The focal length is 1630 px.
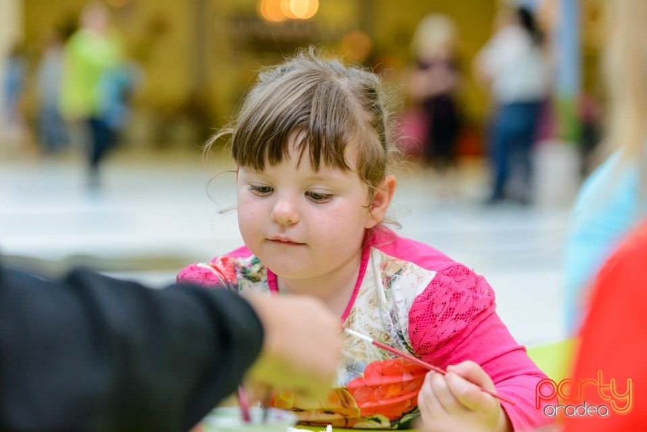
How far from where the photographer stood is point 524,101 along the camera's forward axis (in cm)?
1343

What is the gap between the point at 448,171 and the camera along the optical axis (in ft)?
51.7

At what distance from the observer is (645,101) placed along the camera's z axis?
1602mm

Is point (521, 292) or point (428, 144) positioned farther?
point (428, 144)

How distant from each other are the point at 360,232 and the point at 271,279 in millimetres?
236

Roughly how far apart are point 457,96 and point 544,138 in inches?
78.8

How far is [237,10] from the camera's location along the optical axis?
3435 centimetres

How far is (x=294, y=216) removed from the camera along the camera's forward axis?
9.01 feet

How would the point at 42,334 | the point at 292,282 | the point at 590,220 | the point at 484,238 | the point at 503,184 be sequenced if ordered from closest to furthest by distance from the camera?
1. the point at 42,334
2. the point at 292,282
3. the point at 590,220
4. the point at 484,238
5. the point at 503,184

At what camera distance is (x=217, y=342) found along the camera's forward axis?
136cm

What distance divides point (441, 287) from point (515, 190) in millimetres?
12201

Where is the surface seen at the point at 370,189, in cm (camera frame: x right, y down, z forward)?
(9, -5, 301)

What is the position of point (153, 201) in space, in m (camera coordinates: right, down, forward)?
(-1.63, -0.14, 15.68)

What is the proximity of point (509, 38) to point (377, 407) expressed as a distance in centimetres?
1079

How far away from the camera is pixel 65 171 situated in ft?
71.8

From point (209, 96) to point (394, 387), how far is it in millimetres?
31401

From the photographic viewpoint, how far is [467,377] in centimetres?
230

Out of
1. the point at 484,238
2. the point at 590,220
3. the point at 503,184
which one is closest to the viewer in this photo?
the point at 590,220

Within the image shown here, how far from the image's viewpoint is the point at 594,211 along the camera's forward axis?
410 centimetres

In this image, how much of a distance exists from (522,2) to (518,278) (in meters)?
6.57

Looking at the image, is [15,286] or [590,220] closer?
[15,286]

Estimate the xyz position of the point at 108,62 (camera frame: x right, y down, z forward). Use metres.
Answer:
(-2.05, -1.46, 15.52)
